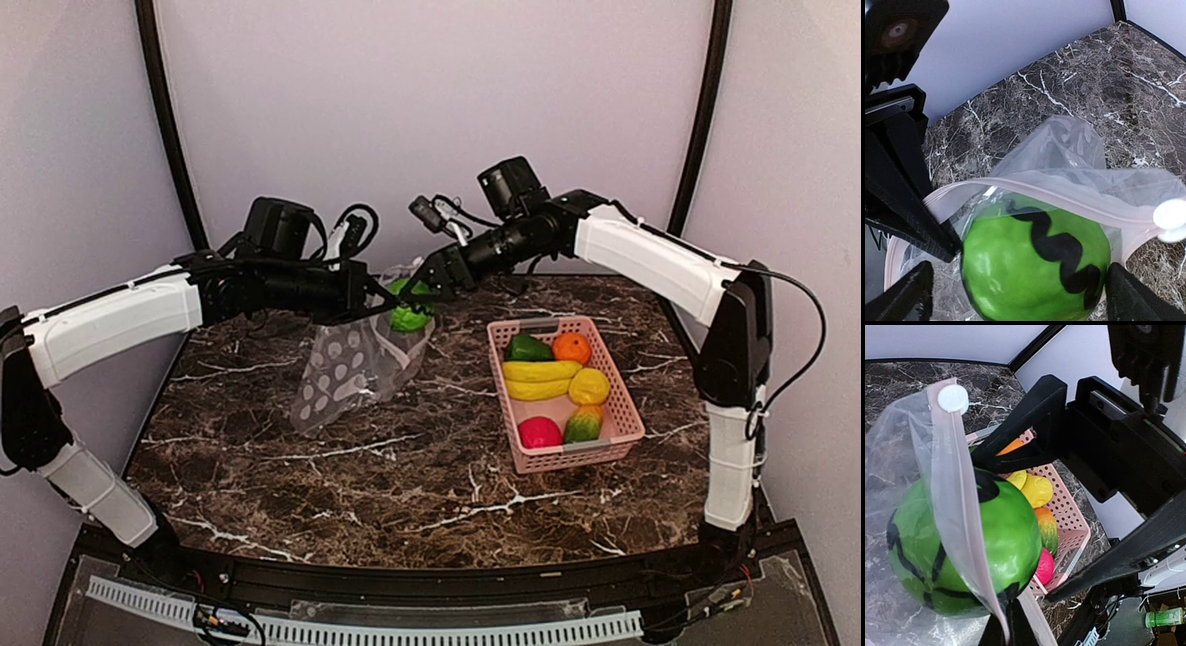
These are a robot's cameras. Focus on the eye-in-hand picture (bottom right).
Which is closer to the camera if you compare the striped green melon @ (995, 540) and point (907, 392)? striped green melon @ (995, 540)
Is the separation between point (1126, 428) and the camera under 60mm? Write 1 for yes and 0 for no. 0
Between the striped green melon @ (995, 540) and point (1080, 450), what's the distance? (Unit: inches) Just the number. 3.6
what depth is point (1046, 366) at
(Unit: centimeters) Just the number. 72.2
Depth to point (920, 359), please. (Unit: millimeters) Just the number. 448
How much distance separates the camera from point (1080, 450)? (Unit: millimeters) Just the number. 157
